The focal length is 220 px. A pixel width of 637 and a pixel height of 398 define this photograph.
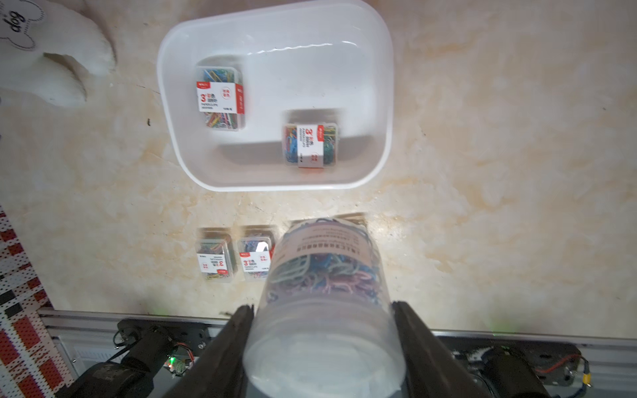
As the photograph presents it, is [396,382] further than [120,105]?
No

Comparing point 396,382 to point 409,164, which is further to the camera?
point 409,164

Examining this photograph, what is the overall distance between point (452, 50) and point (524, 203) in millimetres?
199

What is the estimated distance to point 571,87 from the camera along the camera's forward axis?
0.804 ft

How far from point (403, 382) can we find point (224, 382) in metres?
0.061

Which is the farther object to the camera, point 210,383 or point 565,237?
point 565,237

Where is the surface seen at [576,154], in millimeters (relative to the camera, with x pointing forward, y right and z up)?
(261, 301, 46)

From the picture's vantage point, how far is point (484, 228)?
300mm

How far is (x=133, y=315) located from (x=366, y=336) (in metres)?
0.581

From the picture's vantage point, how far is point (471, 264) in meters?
0.316

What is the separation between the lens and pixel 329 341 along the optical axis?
71mm

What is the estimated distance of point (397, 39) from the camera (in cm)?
25.6

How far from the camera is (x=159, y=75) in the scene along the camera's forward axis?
23.8cm

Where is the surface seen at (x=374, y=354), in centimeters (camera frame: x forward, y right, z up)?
(7.2, 1.8, -4.8)

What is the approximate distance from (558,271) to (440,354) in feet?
1.227

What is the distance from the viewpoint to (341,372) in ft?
0.240

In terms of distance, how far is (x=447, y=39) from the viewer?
0.817ft
